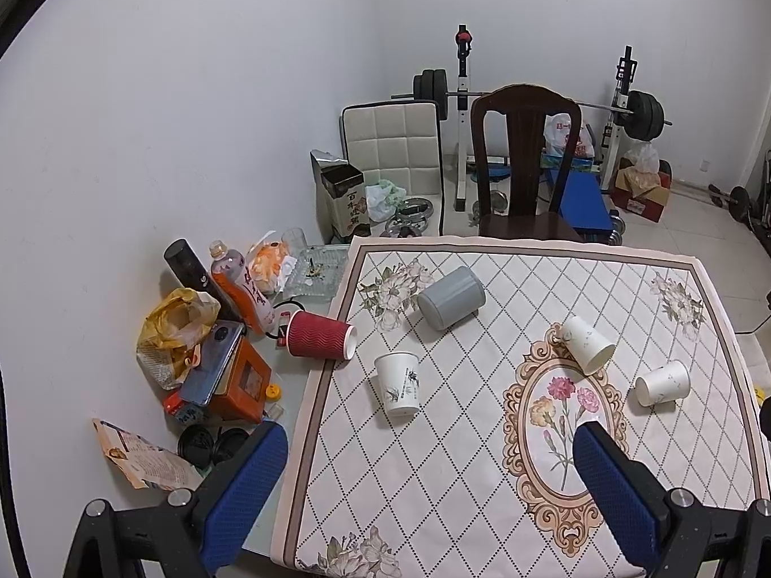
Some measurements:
To pick up the gray cup at (458, 293), how wide is it across?
Options: 4.4 cm | 8.0 cm
8.0 cm
How far apart, point to point, are the red cup at (316, 337) and the white cup at (669, 383)?
Options: 131.3 cm | 61.4 cm
61.4 cm
what length is the gray cup at (458, 293)
Options: 11.8 cm | 6.0 cm
11.8 cm
